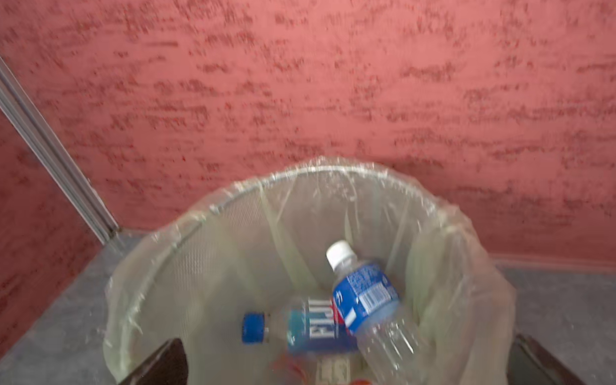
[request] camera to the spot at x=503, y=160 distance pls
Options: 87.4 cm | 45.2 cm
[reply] 45.2 cm
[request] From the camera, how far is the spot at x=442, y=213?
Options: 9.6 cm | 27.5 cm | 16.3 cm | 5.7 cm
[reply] 27.5 cm
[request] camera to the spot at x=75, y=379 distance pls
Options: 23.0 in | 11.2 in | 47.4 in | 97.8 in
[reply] 23.0 in
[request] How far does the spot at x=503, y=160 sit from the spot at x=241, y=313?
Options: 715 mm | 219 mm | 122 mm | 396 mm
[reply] 396 mm
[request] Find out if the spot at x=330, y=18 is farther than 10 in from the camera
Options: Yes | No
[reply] Yes
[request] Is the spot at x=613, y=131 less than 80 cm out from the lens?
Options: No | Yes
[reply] Yes
